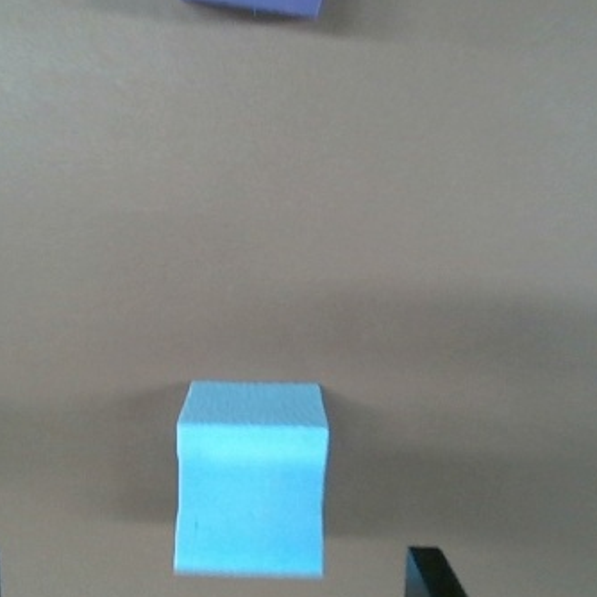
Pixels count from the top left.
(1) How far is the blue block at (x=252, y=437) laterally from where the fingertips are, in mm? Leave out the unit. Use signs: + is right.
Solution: 11
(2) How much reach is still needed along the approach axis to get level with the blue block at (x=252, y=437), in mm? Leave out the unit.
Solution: 102
